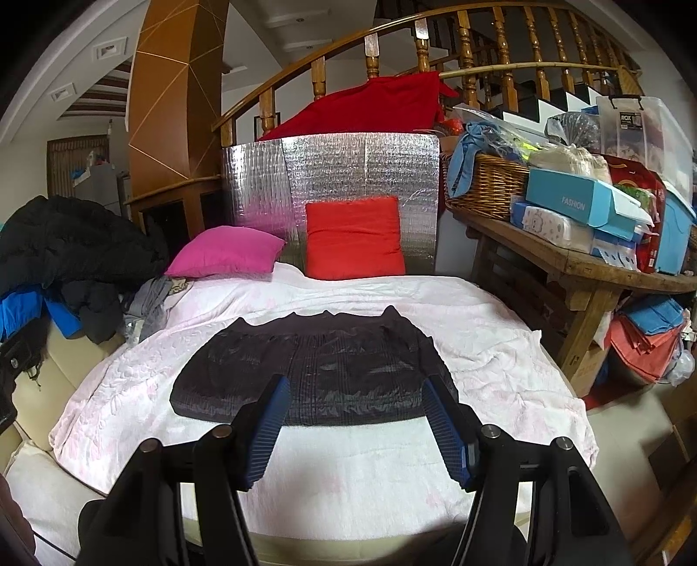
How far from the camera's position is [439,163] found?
41.40 inches

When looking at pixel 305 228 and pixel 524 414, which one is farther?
pixel 305 228

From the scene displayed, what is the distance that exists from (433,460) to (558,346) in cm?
66.4

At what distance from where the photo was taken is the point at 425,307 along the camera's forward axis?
0.764 metres

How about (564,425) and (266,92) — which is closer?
(564,425)

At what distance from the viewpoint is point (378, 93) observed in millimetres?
929

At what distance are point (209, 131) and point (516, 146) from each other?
4.372 ft

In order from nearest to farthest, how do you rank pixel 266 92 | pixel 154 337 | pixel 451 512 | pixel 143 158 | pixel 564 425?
1. pixel 451 512
2. pixel 564 425
3. pixel 154 337
4. pixel 143 158
5. pixel 266 92

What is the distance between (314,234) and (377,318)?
0.600 metres

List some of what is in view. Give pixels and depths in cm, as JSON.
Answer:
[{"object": "cluttered wooden bench", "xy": [566, 261], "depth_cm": 44.2}, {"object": "blanket", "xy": [349, 470], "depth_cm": 34.6}]

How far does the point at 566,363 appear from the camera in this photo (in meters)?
0.626

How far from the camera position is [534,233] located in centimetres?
60.6

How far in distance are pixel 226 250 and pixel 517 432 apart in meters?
0.948

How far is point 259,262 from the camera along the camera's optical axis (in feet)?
2.723

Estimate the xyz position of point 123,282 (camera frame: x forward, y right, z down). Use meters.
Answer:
(0.639, -0.752, -0.077)

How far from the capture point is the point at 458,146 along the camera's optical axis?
0.731 meters

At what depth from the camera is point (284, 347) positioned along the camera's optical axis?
0.551m

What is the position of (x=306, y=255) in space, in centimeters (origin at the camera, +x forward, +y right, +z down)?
(112.5, -20.0, -21.5)
